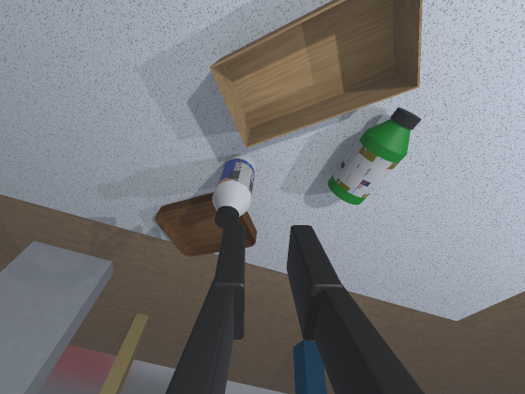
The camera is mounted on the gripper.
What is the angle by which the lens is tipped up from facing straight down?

38 deg

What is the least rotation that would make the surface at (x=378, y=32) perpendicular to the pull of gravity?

0 deg

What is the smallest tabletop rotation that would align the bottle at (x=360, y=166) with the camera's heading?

19 deg

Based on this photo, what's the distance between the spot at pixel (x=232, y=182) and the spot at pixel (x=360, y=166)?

17.1 cm

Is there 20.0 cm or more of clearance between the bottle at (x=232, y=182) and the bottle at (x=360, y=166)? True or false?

False

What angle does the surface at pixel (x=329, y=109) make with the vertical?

0 deg

